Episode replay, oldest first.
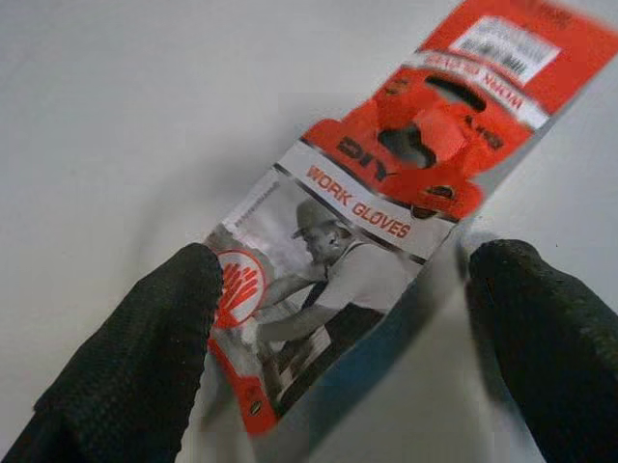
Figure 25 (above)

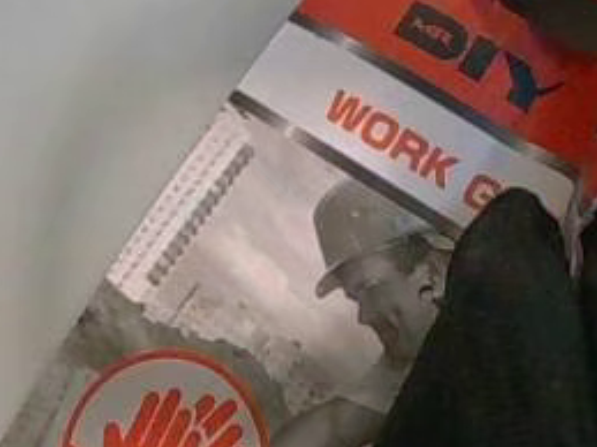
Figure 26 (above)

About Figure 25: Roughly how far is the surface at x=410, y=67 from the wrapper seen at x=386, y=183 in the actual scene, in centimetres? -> 4.4
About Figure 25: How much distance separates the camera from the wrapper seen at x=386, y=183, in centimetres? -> 10.9
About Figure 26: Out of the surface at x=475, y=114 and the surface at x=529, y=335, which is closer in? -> surface at x=529, y=335
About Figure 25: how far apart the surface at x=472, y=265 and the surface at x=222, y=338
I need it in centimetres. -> 7.0
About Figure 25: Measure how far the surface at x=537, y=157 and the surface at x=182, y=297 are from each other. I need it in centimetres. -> 11.0
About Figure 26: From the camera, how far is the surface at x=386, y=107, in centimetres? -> 10.9
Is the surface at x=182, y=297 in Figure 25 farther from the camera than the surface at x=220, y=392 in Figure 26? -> no
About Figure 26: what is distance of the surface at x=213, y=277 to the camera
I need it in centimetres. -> 11.2
